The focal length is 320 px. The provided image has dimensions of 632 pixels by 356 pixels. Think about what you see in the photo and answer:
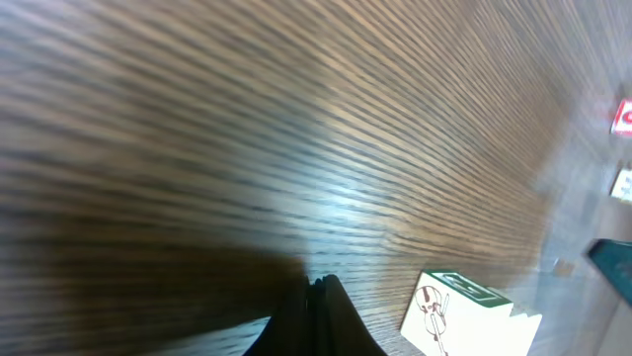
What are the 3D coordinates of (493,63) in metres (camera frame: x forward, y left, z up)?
(0.127, -0.070, 0.046)

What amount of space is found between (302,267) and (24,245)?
0.062m

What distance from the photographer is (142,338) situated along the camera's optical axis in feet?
0.229

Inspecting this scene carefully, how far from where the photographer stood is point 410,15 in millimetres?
92

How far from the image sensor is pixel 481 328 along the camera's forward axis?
0.118m

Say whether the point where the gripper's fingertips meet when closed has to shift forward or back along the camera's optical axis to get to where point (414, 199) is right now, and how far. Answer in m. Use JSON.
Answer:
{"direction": "forward", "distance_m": 0.023}

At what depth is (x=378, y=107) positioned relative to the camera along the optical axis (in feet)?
0.310

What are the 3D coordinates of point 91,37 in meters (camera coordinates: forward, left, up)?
(0.051, 0.036, 0.023)

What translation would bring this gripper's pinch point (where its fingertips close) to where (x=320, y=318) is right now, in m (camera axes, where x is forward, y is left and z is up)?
(-0.020, -0.002, 0.001)

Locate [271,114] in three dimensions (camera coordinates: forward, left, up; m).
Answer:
(0.074, 0.011, 0.015)

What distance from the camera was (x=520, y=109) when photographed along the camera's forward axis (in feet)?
0.506

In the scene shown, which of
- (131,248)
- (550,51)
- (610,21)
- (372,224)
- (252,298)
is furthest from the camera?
(610,21)

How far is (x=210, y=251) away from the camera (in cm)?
7.4

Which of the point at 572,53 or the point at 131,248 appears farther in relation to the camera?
the point at 572,53

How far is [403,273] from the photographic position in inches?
5.05

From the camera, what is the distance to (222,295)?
0.079 metres

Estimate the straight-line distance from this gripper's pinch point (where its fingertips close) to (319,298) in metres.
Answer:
0.013

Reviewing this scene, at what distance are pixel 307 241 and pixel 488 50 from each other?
0.331ft

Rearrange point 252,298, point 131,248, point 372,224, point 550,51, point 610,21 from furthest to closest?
1. point 610,21
2. point 550,51
3. point 372,224
4. point 252,298
5. point 131,248

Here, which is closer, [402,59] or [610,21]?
[402,59]

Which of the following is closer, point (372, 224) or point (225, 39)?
point (225, 39)

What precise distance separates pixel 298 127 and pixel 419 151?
5.2cm

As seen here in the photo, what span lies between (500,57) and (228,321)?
138 mm

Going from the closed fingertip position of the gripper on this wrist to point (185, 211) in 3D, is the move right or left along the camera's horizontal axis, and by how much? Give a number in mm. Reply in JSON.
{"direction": "left", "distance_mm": 27}

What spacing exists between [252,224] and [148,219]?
2.4 centimetres

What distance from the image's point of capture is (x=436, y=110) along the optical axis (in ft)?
0.368
